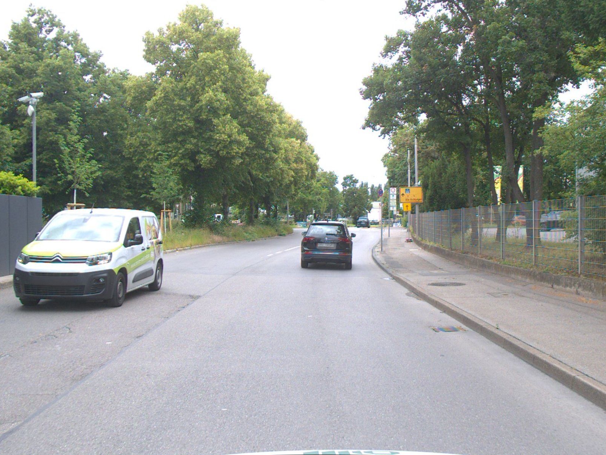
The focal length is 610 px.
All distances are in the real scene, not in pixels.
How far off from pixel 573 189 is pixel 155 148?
1217 inches

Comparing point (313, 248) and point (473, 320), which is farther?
point (313, 248)

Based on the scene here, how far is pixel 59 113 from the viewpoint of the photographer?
127 ft

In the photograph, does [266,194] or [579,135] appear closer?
[579,135]

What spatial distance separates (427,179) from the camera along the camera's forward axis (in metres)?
35.7

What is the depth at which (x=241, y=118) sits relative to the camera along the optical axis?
41.0 meters

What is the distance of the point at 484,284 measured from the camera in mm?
14167

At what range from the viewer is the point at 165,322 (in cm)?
967

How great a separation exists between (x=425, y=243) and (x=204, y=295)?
2066 centimetres

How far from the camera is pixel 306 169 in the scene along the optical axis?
65.9 metres

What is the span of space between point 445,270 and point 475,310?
27.9ft

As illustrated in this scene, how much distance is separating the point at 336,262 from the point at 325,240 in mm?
840

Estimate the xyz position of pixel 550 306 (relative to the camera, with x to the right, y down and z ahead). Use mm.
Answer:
(4131, 1265, 10122)

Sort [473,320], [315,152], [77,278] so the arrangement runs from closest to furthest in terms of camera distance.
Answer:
[473,320] → [77,278] → [315,152]

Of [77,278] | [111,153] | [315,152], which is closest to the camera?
[77,278]

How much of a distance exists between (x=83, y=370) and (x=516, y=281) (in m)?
10.9

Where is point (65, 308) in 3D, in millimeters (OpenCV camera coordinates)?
(-4232, 1379, 11043)

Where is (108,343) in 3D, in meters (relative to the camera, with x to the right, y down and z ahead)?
(-2.52, 1.42, 7.98)

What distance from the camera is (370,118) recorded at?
24.5m

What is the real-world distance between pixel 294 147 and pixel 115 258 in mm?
45559

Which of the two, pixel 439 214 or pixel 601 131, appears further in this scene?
pixel 439 214

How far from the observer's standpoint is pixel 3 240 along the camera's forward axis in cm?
1470

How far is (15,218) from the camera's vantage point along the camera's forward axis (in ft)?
49.5
